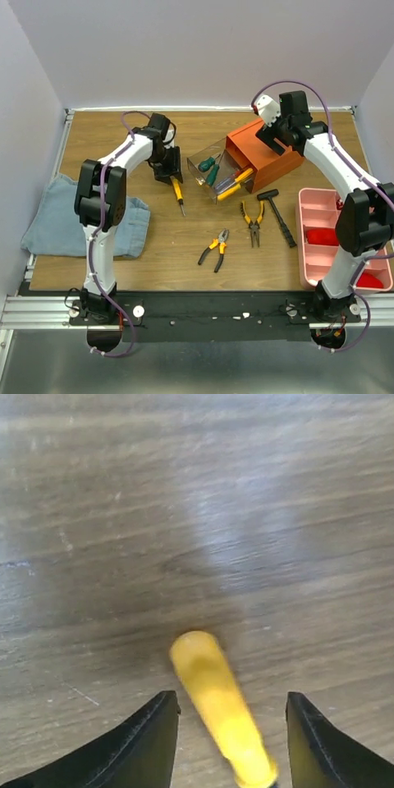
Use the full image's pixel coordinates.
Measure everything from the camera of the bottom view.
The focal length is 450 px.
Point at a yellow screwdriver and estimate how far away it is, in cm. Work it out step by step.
Location: (221, 722)
Edge pixels: (217, 745), (256, 725)
Size in the image = √((256 − 217)² + (745 − 725)²) = 44 px
Real size ≈ 1.7 cm
Depth = focal length × real size / size in the image = 450 × 1.7 / 44 = 17.4 cm
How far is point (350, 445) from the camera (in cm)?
13.5
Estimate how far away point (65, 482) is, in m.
0.114
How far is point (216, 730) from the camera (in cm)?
16.7
